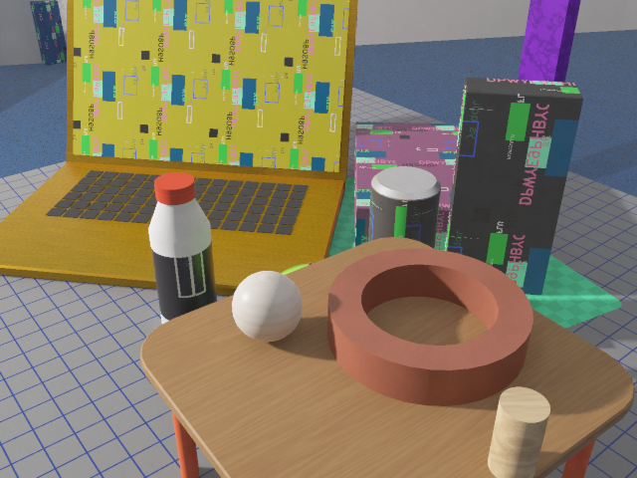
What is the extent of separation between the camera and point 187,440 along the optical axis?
1.375 ft

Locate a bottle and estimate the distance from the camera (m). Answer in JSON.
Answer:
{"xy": [181, 248], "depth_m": 0.517}

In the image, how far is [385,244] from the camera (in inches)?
18.80

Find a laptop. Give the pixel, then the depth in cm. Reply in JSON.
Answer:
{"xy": [202, 119], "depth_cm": 80.0}

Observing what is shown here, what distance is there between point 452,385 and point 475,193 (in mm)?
269

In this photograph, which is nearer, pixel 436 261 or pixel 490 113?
pixel 436 261

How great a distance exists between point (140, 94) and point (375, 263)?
50.1cm

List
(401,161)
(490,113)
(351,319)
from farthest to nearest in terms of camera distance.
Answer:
(401,161)
(490,113)
(351,319)

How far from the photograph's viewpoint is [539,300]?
23.93 inches

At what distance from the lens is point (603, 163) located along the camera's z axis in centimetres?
248.3

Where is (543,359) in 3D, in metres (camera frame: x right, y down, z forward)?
(0.125, 0.067, 0.373)

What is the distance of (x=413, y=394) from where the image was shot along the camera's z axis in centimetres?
34.1

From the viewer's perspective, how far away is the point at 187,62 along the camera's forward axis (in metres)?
0.79

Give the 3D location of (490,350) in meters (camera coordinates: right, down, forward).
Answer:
(0.087, 0.056, 0.344)

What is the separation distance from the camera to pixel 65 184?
776mm

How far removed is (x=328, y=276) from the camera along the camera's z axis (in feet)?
1.45

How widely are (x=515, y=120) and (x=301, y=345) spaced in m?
0.27

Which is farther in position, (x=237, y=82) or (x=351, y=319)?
(x=237, y=82)

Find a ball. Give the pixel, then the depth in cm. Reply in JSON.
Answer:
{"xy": [267, 306], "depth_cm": 36.2}

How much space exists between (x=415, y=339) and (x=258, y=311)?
0.308ft
